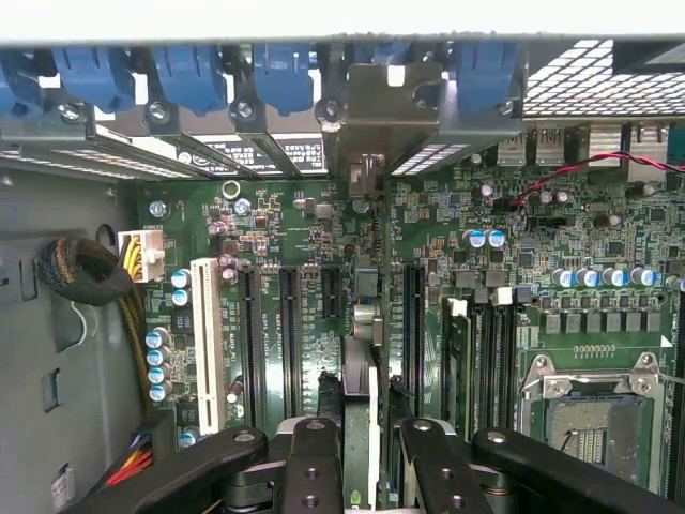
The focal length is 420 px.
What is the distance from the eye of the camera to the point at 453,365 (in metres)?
0.205

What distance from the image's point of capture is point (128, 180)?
0.644ft

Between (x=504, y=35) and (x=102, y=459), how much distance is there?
217 mm

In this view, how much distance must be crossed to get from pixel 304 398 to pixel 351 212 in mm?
98

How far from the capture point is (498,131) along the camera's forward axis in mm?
100

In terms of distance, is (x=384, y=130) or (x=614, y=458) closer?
(x=384, y=130)

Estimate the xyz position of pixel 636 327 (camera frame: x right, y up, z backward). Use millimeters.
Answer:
(151, -33, -213)

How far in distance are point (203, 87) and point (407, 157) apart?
7.5 cm

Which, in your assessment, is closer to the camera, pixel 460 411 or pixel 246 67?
pixel 246 67

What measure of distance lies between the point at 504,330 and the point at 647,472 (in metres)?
0.114

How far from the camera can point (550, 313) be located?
0.707ft

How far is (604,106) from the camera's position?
6.13 inches

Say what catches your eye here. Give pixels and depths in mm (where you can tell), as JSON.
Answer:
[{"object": "gpu", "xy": [361, 354]}, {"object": "motherboard", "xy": [311, 229], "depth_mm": 210}]

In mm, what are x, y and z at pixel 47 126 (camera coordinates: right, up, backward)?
(-69, 32, -97)

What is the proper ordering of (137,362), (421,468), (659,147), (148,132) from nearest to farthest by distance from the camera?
(421,468), (148,132), (659,147), (137,362)

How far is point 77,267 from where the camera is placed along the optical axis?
152 mm

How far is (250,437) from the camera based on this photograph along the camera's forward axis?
3.88 inches

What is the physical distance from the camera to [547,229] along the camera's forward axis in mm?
211
